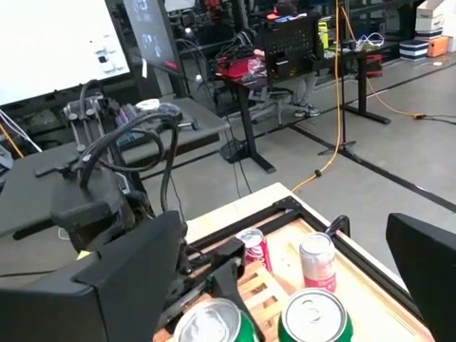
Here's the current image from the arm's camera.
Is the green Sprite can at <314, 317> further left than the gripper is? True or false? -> False
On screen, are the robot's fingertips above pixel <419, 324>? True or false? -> True
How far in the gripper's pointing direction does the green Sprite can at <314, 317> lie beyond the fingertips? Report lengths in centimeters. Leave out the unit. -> 10
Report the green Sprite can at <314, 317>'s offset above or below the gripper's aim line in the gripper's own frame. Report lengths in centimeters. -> down: 15
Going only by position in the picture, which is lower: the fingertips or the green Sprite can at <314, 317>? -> The green Sprite can at <314, 317>
